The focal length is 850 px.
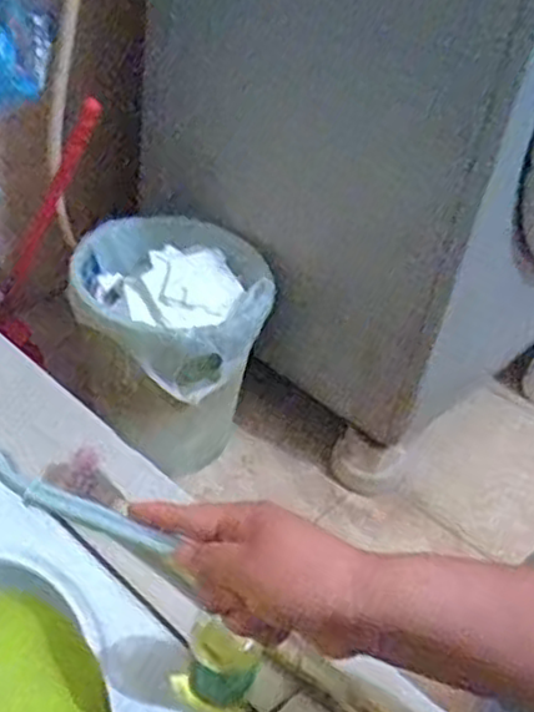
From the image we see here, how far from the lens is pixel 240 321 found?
104.1 centimetres

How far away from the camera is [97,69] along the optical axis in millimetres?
1085

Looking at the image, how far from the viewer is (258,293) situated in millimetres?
1058

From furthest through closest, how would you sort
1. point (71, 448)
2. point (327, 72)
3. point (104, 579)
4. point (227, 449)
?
1. point (227, 449)
2. point (327, 72)
3. point (71, 448)
4. point (104, 579)

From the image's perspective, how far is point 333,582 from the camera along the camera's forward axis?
0.461 metres

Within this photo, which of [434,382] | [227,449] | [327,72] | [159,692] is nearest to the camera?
[159,692]

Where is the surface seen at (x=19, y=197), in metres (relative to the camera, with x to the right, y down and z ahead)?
(-0.370, -0.236, 1.251)

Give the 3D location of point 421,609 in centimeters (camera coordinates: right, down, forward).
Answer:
(8.0, 13.2, 45.1)

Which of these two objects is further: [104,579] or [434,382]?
[434,382]

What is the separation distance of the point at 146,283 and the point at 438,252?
0.372 meters

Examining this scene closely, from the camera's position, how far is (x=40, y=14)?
993 mm

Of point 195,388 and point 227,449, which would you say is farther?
point 227,449

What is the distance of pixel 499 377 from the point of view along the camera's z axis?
138.4 centimetres

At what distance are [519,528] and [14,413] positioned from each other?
2.296 feet

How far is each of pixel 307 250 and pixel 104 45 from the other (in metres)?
0.383

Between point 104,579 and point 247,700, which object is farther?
point 104,579

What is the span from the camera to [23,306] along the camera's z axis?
135.4 cm

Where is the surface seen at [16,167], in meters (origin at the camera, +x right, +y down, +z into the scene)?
(-0.362, -0.273, 1.214)

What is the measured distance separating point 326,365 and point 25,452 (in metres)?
0.459

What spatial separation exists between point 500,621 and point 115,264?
77.5 cm

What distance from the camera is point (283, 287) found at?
121.3cm

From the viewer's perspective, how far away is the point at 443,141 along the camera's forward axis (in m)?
1.052
